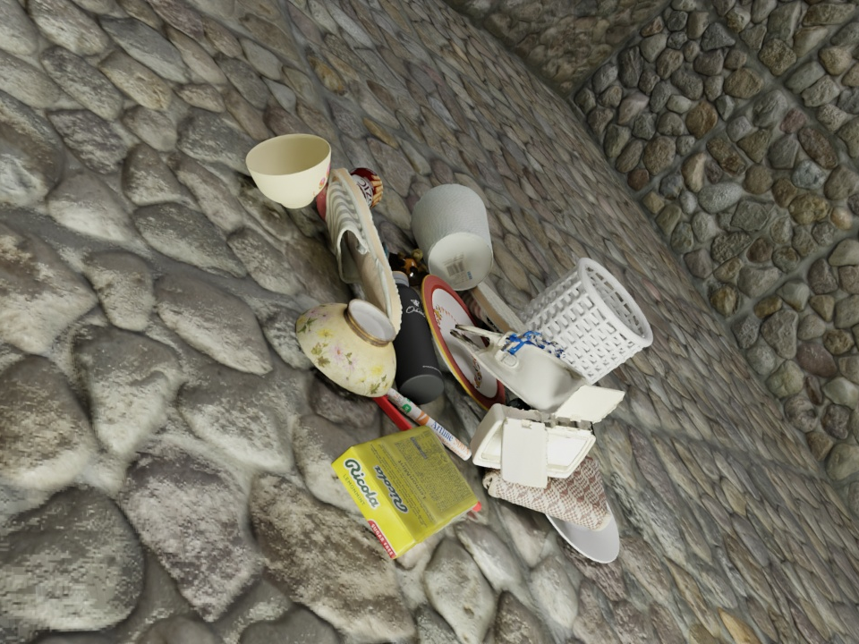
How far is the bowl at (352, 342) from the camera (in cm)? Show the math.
Edges: (295, 333), (397, 333)
True span ≈ 12.5 cm
Span in the image = 397 - 295 = 102 px
Focal length ≈ 820 px
Depth = focal length × true span / span in the image = 820 × 12.5 / 102 = 100.5 cm
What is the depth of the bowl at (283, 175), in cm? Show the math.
Edges: (245, 162), (331, 162)
True span ≈ 12.0 cm
Span in the image = 331 - 245 = 86 px
Depth = focal length × true span / span in the image = 820 × 12.0 / 86 = 114.4 cm
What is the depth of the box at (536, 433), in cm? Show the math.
Edges: (475, 430), (622, 399)
True span ≈ 18.4 cm
Span in the image = √((622 - 475)² + (430 - 399)²) = 150 px
Depth = focal length × true span / span in the image = 820 × 18.4 / 150 = 100.6 cm
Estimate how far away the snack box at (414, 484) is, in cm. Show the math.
Edges: (373, 439), (436, 533)
True span ≈ 12.8 cm
Span in the image = √((436 - 373)² + (533 - 439)²) = 113 px
Depth = focal length × true span / span in the image = 820 × 12.8 / 113 = 92.9 cm
